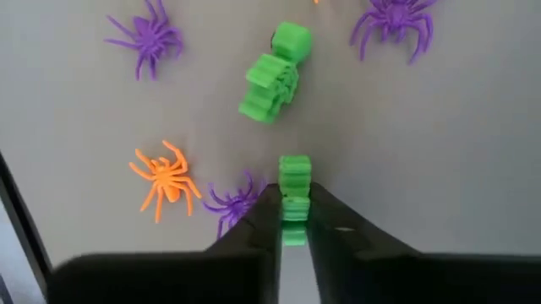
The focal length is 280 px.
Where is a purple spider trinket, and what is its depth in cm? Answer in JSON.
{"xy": [156, 35], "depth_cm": 10.5}
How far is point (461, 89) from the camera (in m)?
0.088
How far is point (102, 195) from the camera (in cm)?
12.5
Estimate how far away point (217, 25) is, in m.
0.100
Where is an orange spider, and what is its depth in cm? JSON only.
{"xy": [166, 178], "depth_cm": 11.6}
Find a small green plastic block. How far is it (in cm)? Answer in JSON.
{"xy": [292, 39], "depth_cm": 9.1}
